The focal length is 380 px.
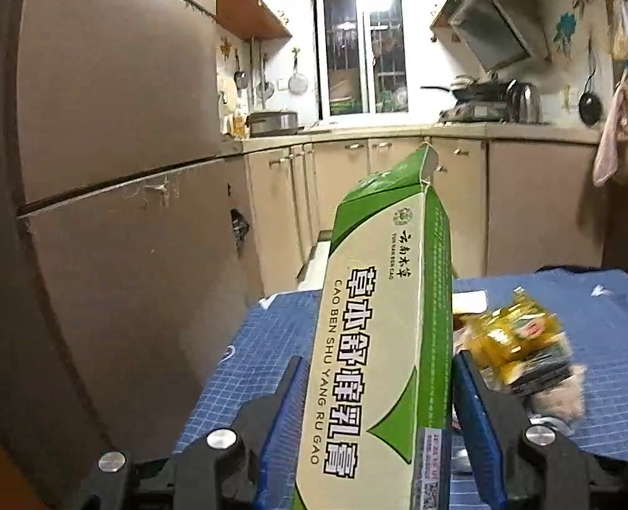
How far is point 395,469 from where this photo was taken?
0.242 feet

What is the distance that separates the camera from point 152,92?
1.850ft

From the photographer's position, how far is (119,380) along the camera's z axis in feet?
1.572

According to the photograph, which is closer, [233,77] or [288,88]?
[233,77]

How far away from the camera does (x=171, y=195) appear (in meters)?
0.645

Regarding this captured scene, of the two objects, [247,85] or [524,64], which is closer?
[524,64]

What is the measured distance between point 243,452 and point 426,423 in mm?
43

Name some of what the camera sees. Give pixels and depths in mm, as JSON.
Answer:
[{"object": "crumpled brownish wrapper", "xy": [560, 398], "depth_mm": 274}, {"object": "tall fridge", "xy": [118, 161], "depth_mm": 497}]

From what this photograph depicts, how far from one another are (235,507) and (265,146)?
4.974 ft

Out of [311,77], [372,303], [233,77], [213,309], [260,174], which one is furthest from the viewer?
[311,77]

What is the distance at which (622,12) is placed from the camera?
2.412 ft

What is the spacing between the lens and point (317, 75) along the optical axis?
9.619 ft

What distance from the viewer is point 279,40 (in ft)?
9.103

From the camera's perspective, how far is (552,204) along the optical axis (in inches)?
45.35

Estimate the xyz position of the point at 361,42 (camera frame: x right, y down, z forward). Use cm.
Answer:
(32.8, -177.4, 282.2)

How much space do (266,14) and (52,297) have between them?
233.1 cm

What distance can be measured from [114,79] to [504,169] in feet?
3.801

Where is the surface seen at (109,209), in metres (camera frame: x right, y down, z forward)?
(-0.291, -0.066, 0.484)
